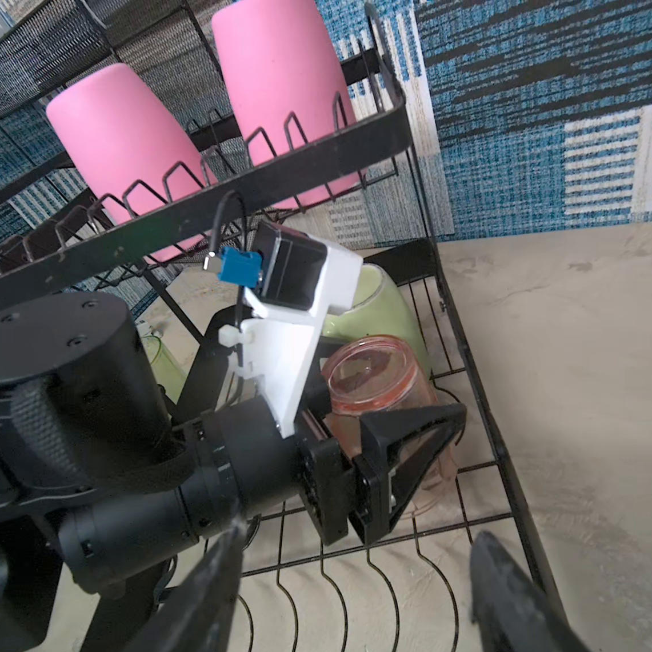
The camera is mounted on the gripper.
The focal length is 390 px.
- Choose false or true: the green mug at <380, 315> is to the right of the pink cup at <124, 139>.
[A] false [B] true
- [B] true
- If the robot's leftward approach in the camera view was meant to end in line with the pink cup at <124, 139>, which error did it make, overshot or stopped short?
[A] overshot [B] stopped short
- [B] stopped short
- A scan reads the image's pixels row by row starting from the bottom. Which does it reach first, the green mug at <380, 315> or the pink cup at <124, 139>?
[A] the pink cup [B] the green mug
- [B] the green mug
